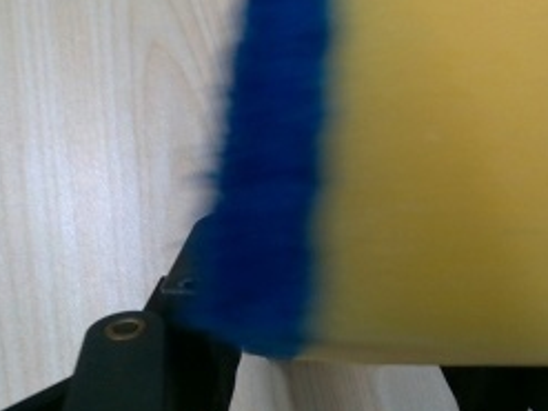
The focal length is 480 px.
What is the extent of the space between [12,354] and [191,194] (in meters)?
0.068

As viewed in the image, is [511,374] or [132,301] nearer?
[511,374]

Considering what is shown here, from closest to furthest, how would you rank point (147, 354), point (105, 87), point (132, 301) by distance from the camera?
point (147, 354) < point (132, 301) < point (105, 87)

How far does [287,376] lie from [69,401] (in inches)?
3.29

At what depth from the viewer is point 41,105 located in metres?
0.161

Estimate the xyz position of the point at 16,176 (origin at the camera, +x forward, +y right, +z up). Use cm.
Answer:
(15.4, -8.1, 0.9)

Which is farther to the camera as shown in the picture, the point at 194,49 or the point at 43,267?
the point at 194,49

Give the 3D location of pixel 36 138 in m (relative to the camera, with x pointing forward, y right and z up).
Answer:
(0.157, -0.077, 0.022)

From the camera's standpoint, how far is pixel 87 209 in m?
0.150

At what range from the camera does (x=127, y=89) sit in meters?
0.162

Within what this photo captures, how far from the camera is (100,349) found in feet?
0.222

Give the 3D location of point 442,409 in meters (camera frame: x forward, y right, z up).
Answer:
(0.130, 0.046, -0.056)

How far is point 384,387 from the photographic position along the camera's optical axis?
0.432ft

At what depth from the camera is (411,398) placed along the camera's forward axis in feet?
0.429

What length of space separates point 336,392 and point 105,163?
98 mm

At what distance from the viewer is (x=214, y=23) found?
16.9 centimetres

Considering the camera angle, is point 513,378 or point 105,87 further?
point 105,87

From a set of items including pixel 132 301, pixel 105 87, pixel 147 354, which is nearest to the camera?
pixel 147 354

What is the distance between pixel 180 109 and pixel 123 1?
5.0 centimetres

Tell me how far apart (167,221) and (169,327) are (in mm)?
77

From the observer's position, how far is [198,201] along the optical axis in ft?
0.491

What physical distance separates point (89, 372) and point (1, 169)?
115mm

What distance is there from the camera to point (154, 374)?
0.206ft
